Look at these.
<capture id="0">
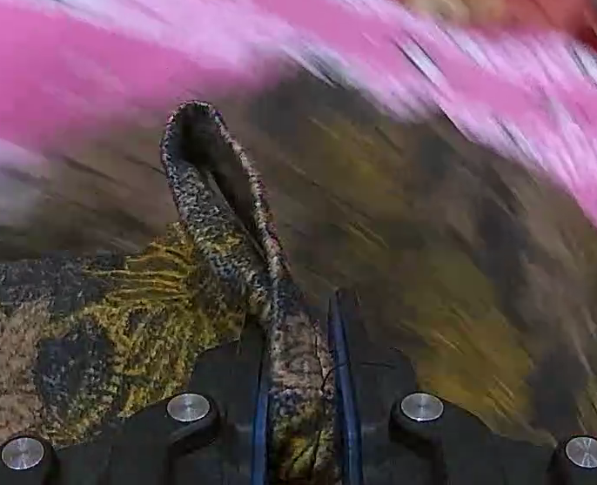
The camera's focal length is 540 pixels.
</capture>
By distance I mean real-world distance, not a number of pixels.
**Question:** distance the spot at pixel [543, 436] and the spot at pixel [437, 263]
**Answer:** Roughly 0.122 m in a straight line.

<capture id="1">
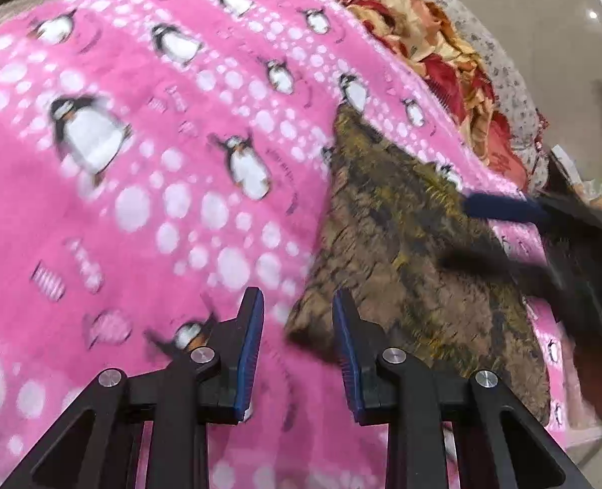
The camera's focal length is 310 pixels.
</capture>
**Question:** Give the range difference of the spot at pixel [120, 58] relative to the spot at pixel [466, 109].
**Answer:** Estimated -0.665 m.

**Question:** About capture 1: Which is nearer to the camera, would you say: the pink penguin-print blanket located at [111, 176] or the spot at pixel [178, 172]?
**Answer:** The pink penguin-print blanket located at [111, 176] is nearer.

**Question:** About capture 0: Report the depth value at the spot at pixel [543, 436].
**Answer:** I'd estimate 0.272 m.

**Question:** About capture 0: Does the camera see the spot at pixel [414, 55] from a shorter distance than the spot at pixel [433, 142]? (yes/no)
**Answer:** no

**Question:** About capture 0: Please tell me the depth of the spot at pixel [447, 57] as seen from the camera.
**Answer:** 0.444 m or so.

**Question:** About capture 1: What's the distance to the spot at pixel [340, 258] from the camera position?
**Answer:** Around 0.182 m.

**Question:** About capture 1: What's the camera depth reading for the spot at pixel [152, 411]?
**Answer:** Close to 0.064 m.

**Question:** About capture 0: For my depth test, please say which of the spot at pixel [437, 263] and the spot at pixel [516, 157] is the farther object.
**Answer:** The spot at pixel [516, 157], by depth.

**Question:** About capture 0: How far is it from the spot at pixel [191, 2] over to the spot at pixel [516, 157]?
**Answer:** 0.243 m

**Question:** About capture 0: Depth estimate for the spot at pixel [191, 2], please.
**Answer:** Around 0.293 m.

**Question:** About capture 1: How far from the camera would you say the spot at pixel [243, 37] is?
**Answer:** Estimated at 0.258 m.

